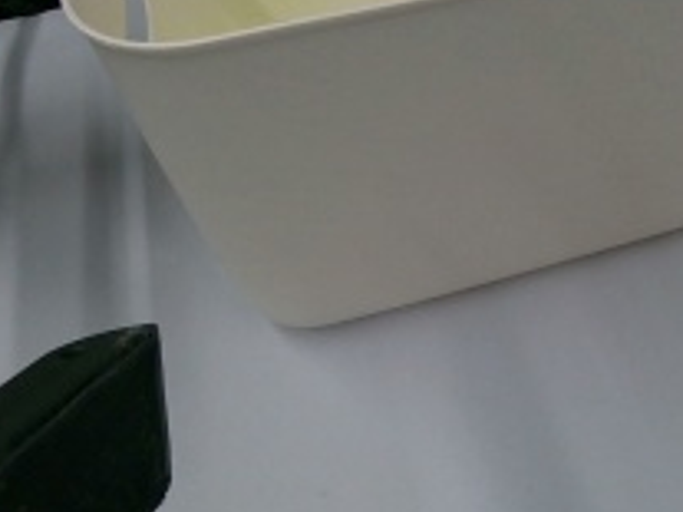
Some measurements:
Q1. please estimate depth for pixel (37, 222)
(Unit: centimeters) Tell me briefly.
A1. 36.4 centimeters, roughly.

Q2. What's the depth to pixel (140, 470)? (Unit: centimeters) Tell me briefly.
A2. Close to 8.9 centimeters.

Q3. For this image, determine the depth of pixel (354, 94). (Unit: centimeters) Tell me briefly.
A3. Depth: 19.5 centimeters.

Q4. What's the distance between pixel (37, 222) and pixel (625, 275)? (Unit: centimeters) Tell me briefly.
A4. Close to 27.3 centimeters.

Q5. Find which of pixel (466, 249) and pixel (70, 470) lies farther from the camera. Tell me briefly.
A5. Pixel (466, 249), I'd say.

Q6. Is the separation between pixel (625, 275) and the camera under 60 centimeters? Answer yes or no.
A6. yes

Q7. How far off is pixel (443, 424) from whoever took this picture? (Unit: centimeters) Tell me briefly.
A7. Depth: 26.1 centimeters.

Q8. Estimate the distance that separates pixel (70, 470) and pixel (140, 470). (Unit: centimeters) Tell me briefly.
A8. Approximately 1.4 centimeters.

